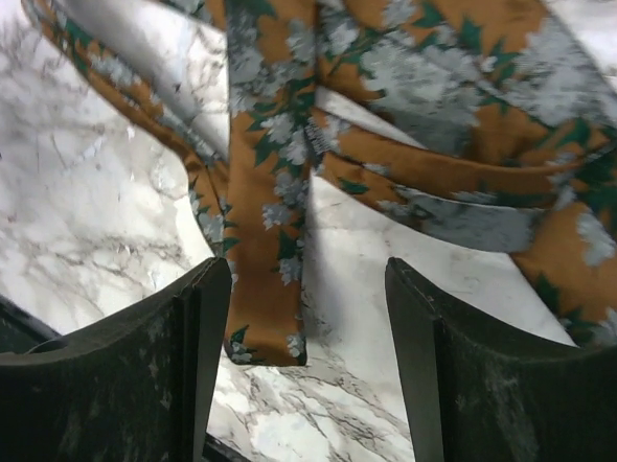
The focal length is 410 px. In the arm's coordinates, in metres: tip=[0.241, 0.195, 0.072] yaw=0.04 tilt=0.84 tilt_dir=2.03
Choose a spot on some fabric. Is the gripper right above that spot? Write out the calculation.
Fabric: at (321, 22)
Going straight down, the gripper lands at: (359, 239)
Gap right in the picture ≈ -0.009 m
Gap up in the picture ≈ 0.098 m
Picture right, in the arm's axes = (cos(yaw), sin(yaw)) = (cos(0.04), sin(0.04)) = (0.999, 0.040)
Picture up, in the arm's axes = (-sin(yaw), cos(yaw)) = (-0.040, 0.999)
Move = gap right × picture right + gap up × picture up = -0.009 × (0.999, 0.040) + 0.098 × (-0.040, 0.999) = (-0.013, 0.098) m
Goal = tip + move = (0.241, 0.195) + (-0.013, 0.098) = (0.228, 0.293) m
Length of the move = √((-0.013)² + 0.098²) = 0.099 m
Lined up (within 0.02 m)? 0.099 ≥ 0.02, so no
